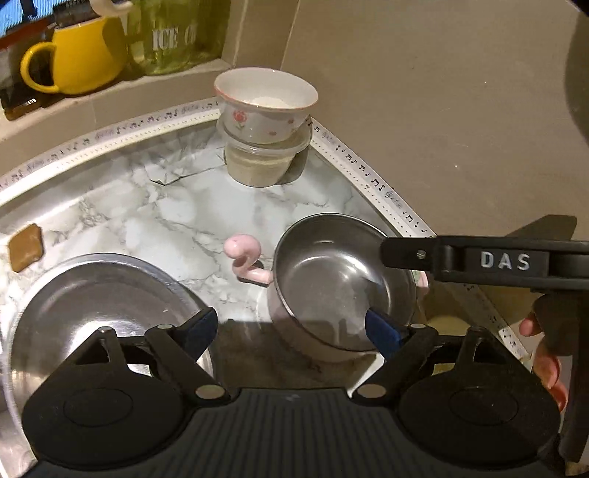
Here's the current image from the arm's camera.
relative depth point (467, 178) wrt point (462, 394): 165 mm.
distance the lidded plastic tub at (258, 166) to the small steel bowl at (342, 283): 168 mm.
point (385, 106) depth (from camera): 253 mm.
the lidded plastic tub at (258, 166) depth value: 317 mm.
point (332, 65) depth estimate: 277 mm.
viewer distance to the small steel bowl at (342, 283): 259 mm.
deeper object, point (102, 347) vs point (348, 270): Point (348, 270).
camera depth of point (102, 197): 280 mm.
